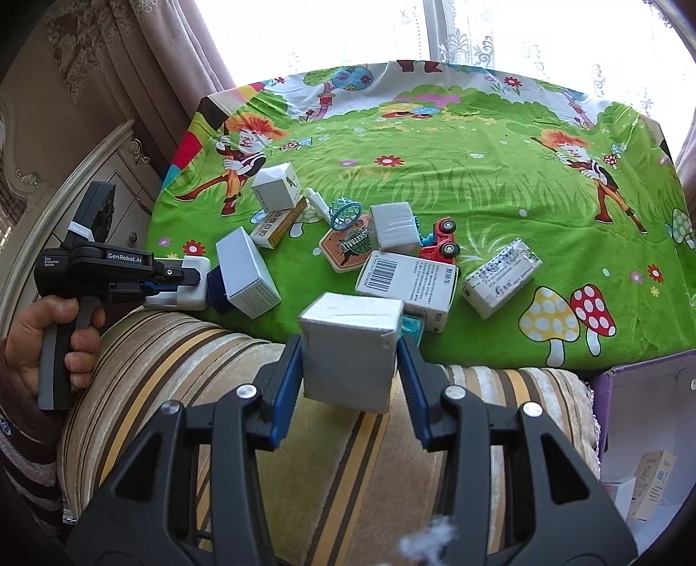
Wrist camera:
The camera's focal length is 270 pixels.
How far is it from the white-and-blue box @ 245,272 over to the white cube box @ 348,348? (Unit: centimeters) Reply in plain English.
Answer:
That's roughly 15 cm.
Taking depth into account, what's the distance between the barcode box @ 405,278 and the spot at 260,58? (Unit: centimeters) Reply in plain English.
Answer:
Close to 78 cm.
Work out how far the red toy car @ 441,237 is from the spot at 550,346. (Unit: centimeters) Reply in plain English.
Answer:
Straight line: 13 cm.
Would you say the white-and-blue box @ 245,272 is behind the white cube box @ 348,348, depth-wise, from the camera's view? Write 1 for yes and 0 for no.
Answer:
1
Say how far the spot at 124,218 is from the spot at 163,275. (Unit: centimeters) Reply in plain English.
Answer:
Close to 53 cm.
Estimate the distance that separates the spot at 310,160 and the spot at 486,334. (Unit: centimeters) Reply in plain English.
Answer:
Best guess: 34 cm.
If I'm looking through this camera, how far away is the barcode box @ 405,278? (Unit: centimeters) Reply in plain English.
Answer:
Roughly 19 cm.
